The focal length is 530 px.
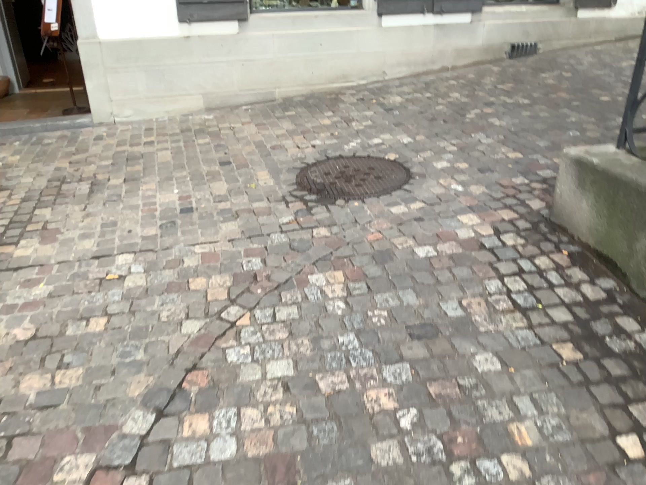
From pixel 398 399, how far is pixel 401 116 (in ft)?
10.4

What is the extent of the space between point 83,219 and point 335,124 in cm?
221

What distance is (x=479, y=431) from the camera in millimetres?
1674

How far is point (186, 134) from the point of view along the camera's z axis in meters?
4.43

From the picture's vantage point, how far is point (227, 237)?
2.77m

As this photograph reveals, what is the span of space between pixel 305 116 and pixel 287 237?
222 centimetres

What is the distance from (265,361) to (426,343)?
614 millimetres

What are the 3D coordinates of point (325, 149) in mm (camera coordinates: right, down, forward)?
(58, -685, 3906)

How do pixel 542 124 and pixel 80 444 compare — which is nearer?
pixel 80 444

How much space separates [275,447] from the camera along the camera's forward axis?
5.38 feet

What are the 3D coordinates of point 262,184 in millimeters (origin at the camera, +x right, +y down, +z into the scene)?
(-348, -368, 3371)

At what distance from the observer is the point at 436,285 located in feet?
7.73

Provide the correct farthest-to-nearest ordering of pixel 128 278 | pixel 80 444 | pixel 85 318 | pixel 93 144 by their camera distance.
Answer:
pixel 93 144 → pixel 128 278 → pixel 85 318 → pixel 80 444

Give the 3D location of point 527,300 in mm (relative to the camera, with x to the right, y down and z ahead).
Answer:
(885, 244, 2256)

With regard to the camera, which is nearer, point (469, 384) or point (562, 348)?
point (469, 384)

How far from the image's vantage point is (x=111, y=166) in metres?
3.79

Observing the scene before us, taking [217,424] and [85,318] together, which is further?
[85,318]

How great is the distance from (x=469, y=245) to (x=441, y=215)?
330 millimetres

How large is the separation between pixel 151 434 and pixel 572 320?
164cm

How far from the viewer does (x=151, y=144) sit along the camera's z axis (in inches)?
167

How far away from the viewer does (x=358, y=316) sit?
7.18ft

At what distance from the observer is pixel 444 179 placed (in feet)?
10.9

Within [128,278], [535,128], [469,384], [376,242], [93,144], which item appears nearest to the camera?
[469,384]
